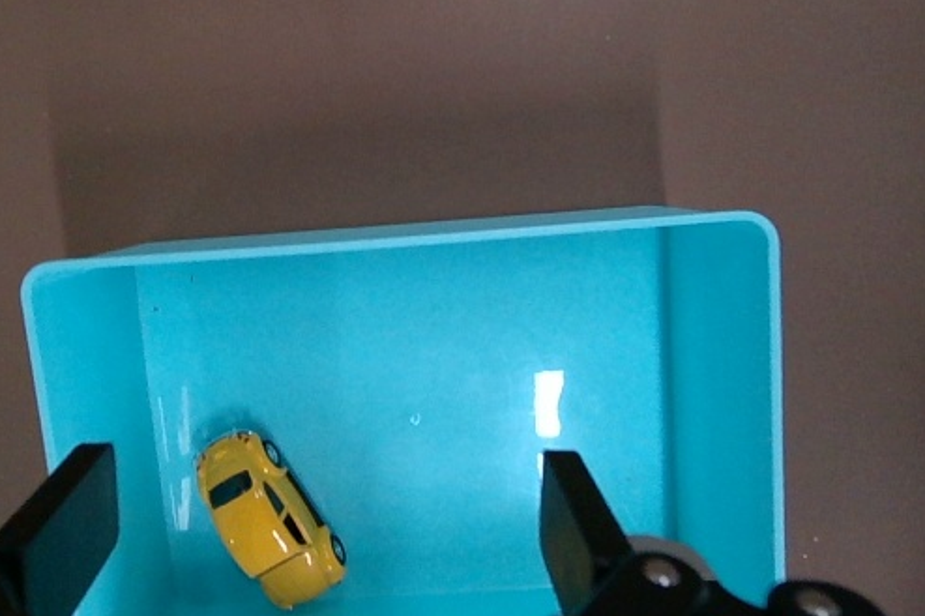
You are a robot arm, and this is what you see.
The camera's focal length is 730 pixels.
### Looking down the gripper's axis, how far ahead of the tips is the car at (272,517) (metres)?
0.204

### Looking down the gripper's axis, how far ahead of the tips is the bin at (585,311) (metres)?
0.236

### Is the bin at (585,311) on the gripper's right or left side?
right

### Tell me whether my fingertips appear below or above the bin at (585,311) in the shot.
below

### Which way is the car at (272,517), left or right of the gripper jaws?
left

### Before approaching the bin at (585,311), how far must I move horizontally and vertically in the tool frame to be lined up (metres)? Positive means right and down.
[0.126, 0.029]

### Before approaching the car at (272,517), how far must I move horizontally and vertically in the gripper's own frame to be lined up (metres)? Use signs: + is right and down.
[-0.045, 0.132]

